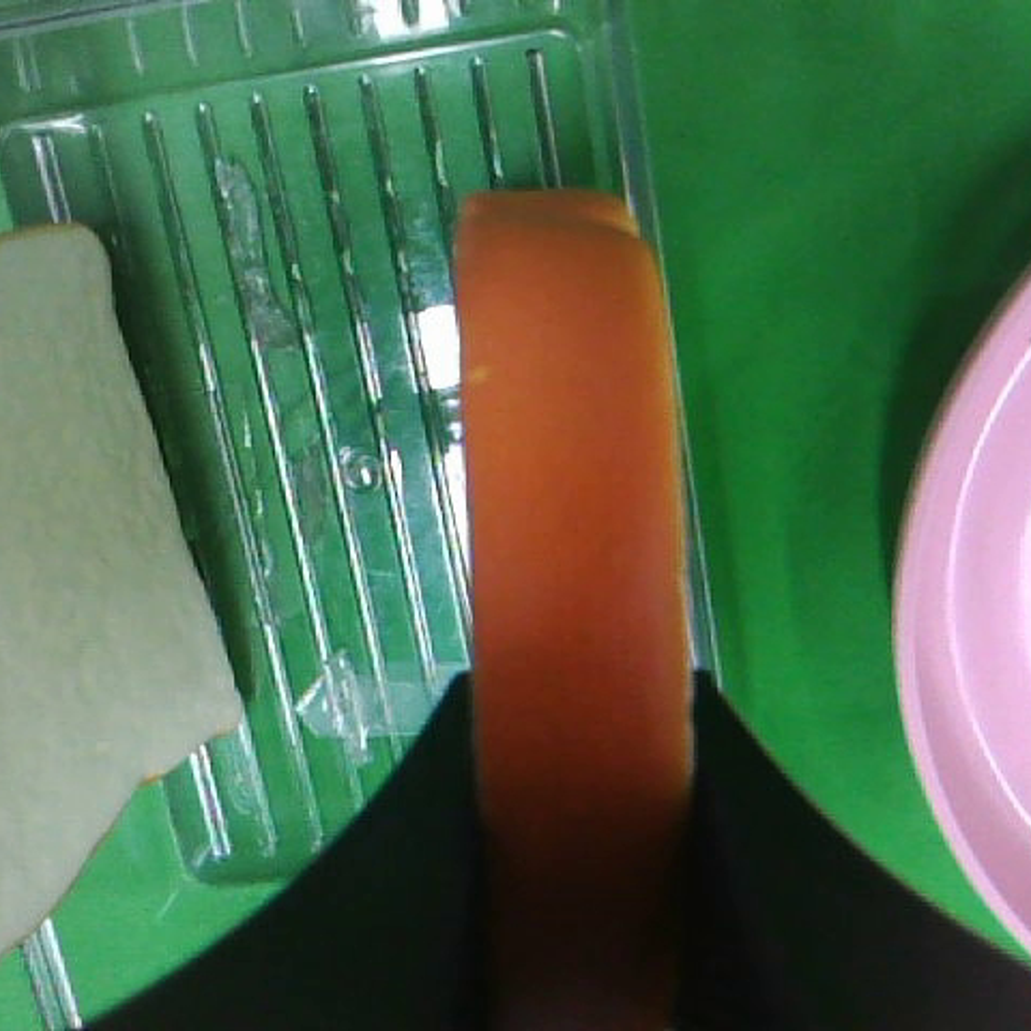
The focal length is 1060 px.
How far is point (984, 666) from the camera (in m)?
0.215
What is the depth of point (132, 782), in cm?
18.9
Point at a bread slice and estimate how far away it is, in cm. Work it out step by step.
Pixel: (59, 666)
Edges: (65, 228), (65, 888)
Size in the image = 888 − 228 = 660 px
Real size ≈ 11.6 cm
Depth = focal length × real size ÷ size in the image = 1060 × 11.6 ÷ 660 = 18.6 cm
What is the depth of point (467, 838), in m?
0.087
